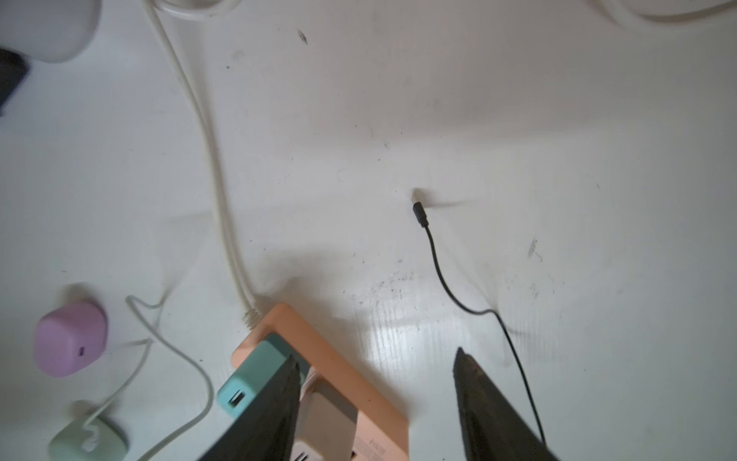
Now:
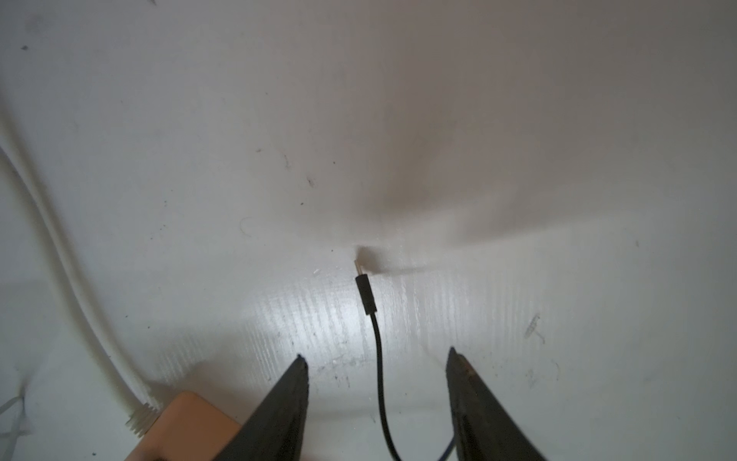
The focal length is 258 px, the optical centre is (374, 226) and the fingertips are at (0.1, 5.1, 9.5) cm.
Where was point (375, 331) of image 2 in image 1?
[429, 237]
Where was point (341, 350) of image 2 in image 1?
[397, 267]
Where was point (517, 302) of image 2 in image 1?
[522, 230]
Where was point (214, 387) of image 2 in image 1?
[303, 298]
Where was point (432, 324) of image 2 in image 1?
[464, 246]
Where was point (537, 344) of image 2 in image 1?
[537, 262]
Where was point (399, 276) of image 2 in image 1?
[441, 209]
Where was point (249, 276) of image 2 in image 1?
[338, 210]
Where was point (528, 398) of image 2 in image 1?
[532, 307]
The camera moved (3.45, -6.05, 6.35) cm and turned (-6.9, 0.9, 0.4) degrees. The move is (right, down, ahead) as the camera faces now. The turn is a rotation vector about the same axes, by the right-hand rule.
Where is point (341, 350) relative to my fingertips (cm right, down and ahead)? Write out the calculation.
In image 1: (397, 267)
Lens distortion: small
Without the rotation = (397, 267) rotated by (6.9, -0.9, -0.4) degrees = (393, 235)
Parallax in y = 235 - 350 = -115 px
Pixels from centre = 235 - 226 = 9 px
Depth = (focal length · move down - pixels from centre · move ahead) / parallax = (258 · (-6.05) - 9 · 6.35) / (-115) = (-1560.9 - 57.15) / (-115) = -1618.05 / (-115) = 14.1 cm
Right of the camera ≈ -1.8 cm
Down from the camera ≈ 6.3 cm
From the fingertips = (right, down, depth) - fingertips = (-1.8, 6.3, 14.1) - (0.1, 5.1, 9.5) = (-1.9, 1.2, 4.6) cm
Between the fingers? no
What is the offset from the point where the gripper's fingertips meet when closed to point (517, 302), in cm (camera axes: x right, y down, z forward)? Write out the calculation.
In image 1: (522, 230)
Lens distortion: small
Without the rotation = (522, 230) rotated by (6.9, -0.9, -0.4) degrees = (517, 198)
Parallax in y = 198 - 302 = -104 px
Pixels from centre = 198 - 226 = -28 px
Depth = (focal length · move down - pixels from centre · move ahead) / parallax = (258 · (-6.05) - (-28) · 6.35) / (-104) = (-1560.9 - (-177.8)) / (-104) = -1383.1 / (-104) = 13.3 cm
Right of the camera ≈ 7.4 cm
Down from the camera ≈ 3.7 cm
From the fingertips = (right, down, depth) - fingertips = (7.4, 3.7, 13.3) - (0.1, 5.1, 9.5) = (7.3, -1.4, 3.8) cm
Between the fingers? no
